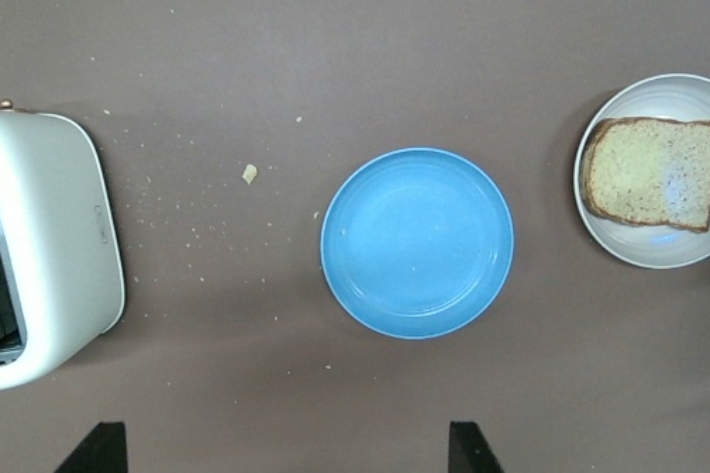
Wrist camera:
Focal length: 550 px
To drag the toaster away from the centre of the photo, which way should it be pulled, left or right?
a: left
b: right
a
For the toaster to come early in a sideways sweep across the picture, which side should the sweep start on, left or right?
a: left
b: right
a
